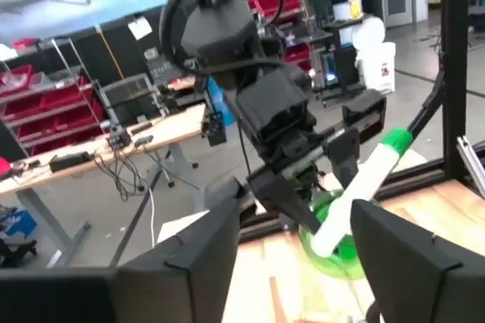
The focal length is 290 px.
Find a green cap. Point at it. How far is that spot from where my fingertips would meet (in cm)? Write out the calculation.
Where the fingertips would meet: at (297, 214), depth ≈ 11.0 cm
Green cap: at (397, 139), depth ≈ 17.5 cm
Ahead = object depth − fingertip depth = 17.5 − 11.0 = 6.5 cm
Right of the fingertips ≈ 6.6 cm
Down from the fingertips ≈ -3.4 cm
Total distance = √(ahead² + right² + down²) = √(6.5² + 6.6² + (-3.4)²) = 9.9 cm
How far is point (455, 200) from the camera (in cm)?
62.3
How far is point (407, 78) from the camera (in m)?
4.207
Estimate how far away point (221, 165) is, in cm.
325.9
